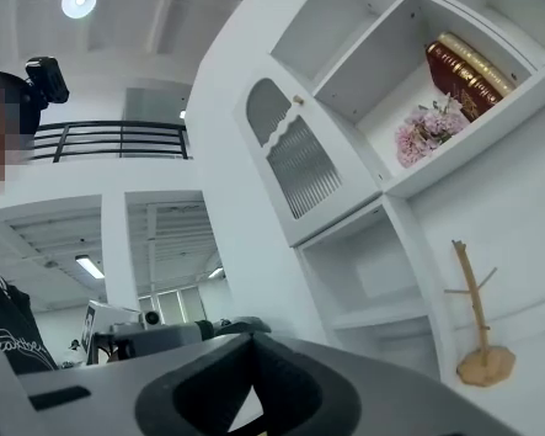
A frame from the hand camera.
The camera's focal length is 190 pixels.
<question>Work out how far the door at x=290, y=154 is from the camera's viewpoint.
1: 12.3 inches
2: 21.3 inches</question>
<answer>2</answer>
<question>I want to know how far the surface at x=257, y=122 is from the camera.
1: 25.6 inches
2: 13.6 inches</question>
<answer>1</answer>
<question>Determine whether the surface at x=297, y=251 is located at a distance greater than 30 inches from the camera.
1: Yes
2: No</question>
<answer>2</answer>
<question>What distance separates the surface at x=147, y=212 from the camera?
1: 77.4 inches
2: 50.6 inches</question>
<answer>1</answer>
